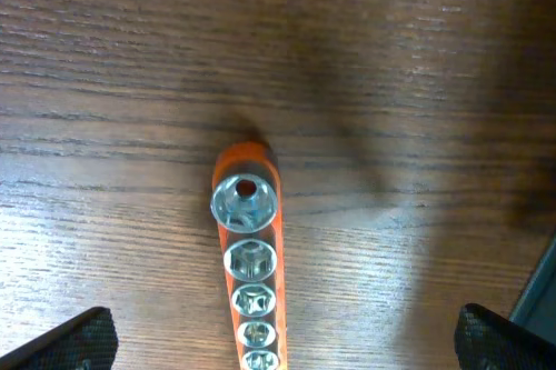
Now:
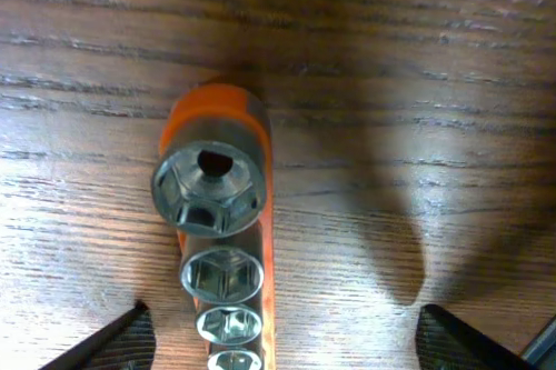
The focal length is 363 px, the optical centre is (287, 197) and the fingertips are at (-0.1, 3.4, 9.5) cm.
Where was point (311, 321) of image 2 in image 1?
[314, 317]
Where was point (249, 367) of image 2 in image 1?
[266, 337]
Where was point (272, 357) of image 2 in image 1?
[284, 341]
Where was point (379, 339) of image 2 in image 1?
[369, 335]
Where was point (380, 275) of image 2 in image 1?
[364, 276]
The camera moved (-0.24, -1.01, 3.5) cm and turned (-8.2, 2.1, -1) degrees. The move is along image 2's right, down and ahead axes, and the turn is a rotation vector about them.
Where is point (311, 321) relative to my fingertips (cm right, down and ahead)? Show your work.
Same point in image 1: (314, 317)
Lens distortion: small
Without the rotation = (314, 317) rotated by (8.2, -2.1, 1) degrees = (298, 262)
Disparity in y = 262 - 321 = -59 px
Pixels from centre = 262 - 197 = 65 px
Depth = (focal length * move down - pixels from centre * move ahead) / disparity = (363 * (-1.01) - 65 * 3.5) / (-59) = (-366.63 - 227.5) / (-59) = -594.13 / (-59) = 10.1 cm
Right of the camera = (x - centre x) * depth / focal length = (311 - 287) * 10.1 / 363 = 0.7 cm
Down from the camera = (y - centre y) * depth / focal length = (321 - 197) * 10.1 / 363 = 3.5 cm
Offset = (right, down, depth) - fingertips = (0.7, 3.5, 10.1) - (-0.1, 3.4, 9.5) = (0.8, 0.1, 0.6) cm
Between the fingers? yes
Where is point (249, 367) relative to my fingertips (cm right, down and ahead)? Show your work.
Same point in image 1: (266, 337)
Lens distortion: small
Without the rotation = (266, 337) rotated by (8.2, -2.1, 1) degrees = (252, 280)
Disparity in y = 280 - 367 = -87 px
Pixels from centre = 280 - 197 = 83 px
Depth = (focal length * move down - pixels from centre * move ahead) / disparity = (363 * (-1.01) - 83 * 3.5) / (-87) = (-366.63 - 290.5) / (-87) = -657.13 / (-87) = 7.6 cm
Right of the camera = (x - centre x) * depth / focal length = (249 - 287) * 7.6 / 363 = -0.8 cm
Down from the camera = (y - centre y) * depth / focal length = (367 - 197) * 7.6 / 363 = 3.6 cm
Offset = (right, down, depth) - fingertips = (-0.8, 3.6, 7.6) - (-0.1, 3.4, 9.5) = (-0.7, 0.2, -1.9) cm
Between the fingers? yes
